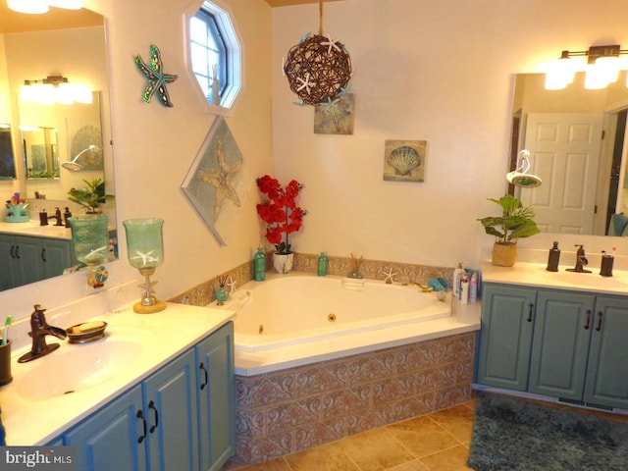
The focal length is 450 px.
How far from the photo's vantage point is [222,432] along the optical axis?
220 centimetres

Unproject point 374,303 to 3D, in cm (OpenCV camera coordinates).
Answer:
(48, 54, 359)

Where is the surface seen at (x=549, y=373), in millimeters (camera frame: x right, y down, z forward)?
(1505, 883, 2904)

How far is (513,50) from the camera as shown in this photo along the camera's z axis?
3205 millimetres

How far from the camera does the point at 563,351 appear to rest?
113 inches

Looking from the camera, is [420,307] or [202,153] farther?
[420,307]

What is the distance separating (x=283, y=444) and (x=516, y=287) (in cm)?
172

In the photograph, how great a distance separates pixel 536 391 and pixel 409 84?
2.33 metres

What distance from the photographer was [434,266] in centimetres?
360

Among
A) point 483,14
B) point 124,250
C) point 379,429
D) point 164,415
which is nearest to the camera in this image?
point 164,415

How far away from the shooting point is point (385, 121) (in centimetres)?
355

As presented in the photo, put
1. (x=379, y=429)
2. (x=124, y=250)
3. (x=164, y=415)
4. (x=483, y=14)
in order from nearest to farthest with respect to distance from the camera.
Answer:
(x=164, y=415) → (x=124, y=250) → (x=379, y=429) → (x=483, y=14)

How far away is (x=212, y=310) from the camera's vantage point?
218cm

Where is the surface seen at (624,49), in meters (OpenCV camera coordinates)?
(2.05, -1.23, 2.99)

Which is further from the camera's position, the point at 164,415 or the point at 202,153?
the point at 202,153

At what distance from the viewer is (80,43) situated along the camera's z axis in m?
1.96

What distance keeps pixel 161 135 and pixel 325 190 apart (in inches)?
64.4

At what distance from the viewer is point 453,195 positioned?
348cm

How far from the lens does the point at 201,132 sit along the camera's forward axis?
280 centimetres

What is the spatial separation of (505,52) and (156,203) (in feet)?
8.53

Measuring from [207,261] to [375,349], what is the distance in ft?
3.99

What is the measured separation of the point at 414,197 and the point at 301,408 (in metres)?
1.88

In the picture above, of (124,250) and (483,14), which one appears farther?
(483,14)
